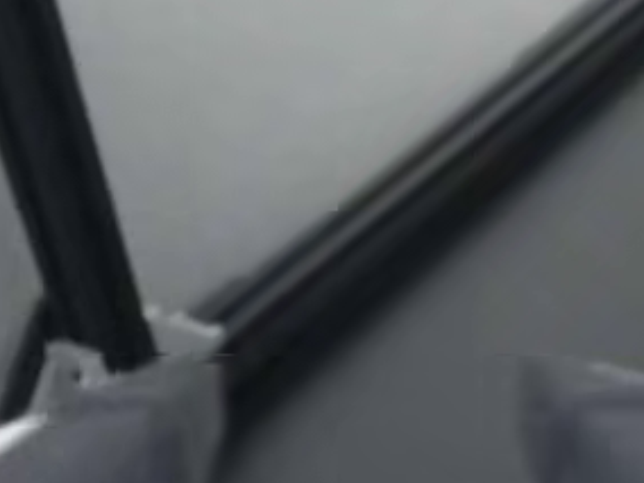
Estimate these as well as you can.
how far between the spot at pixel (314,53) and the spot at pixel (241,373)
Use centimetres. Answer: Approx. 11.5 centimetres.
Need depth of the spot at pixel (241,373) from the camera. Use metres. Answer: Approx. 0.467 metres.
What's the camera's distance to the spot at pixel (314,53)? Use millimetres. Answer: Approx. 501 millimetres.
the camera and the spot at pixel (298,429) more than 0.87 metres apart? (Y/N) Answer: N.
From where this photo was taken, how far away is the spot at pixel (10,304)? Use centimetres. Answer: Approx. 43.7 centimetres.
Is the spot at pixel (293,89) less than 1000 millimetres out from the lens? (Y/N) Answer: Y.
